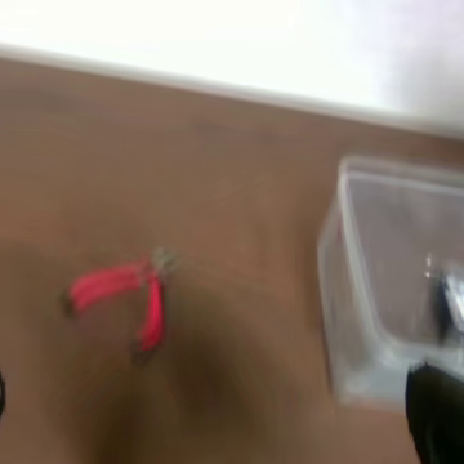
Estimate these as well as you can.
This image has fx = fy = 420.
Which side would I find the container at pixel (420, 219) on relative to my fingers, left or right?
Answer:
right
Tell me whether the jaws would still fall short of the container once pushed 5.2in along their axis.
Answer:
yep
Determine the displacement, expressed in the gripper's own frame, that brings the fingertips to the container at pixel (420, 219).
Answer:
right 8.1in, down 3.7in, forward 11.7in
